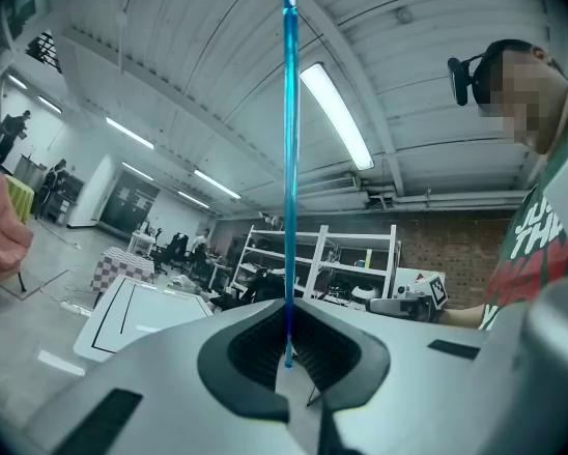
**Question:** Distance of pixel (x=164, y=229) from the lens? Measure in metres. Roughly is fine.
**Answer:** 5.15 metres.

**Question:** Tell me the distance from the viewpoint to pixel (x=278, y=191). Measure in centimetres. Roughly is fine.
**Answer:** 368 centimetres.

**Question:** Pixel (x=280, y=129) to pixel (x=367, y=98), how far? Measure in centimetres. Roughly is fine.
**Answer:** 123 centimetres.

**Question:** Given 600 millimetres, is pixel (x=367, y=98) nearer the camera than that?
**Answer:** No.

